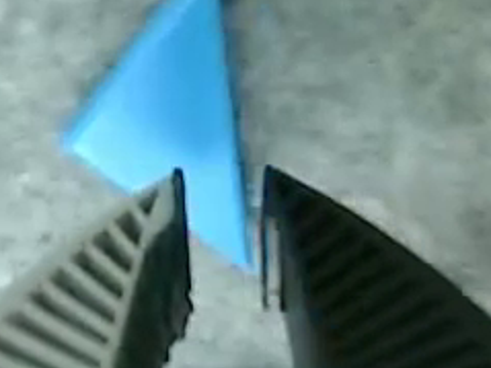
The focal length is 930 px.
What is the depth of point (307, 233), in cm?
11.3
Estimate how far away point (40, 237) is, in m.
0.147
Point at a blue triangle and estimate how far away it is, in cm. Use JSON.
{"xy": [159, 116], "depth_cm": 13.2}
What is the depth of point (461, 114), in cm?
14.2
